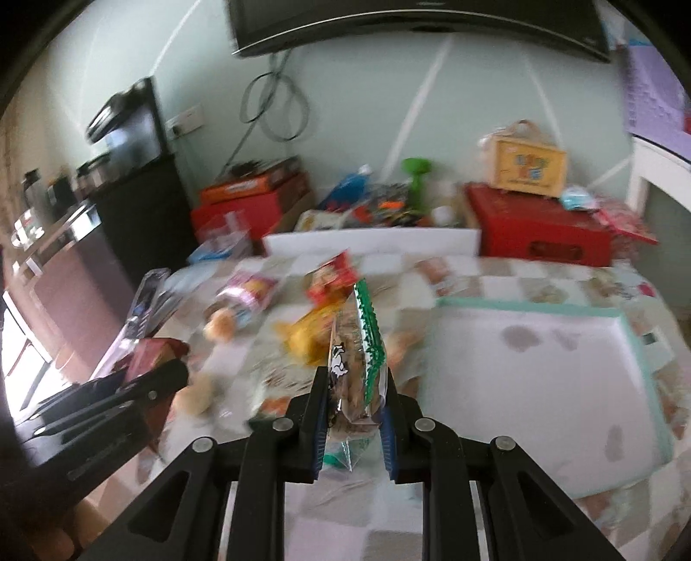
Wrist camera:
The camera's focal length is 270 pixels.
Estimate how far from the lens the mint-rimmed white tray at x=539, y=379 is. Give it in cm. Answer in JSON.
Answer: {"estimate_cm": 22.3}
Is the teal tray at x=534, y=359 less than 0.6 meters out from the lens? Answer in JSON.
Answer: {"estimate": true}
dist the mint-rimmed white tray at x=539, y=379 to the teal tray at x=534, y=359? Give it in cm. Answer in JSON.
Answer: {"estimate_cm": 2.8}
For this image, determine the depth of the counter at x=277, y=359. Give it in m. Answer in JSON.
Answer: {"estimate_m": 0.307}
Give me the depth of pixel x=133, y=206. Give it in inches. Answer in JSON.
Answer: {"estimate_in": 18.2}
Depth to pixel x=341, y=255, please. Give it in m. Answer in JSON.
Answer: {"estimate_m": 0.362}
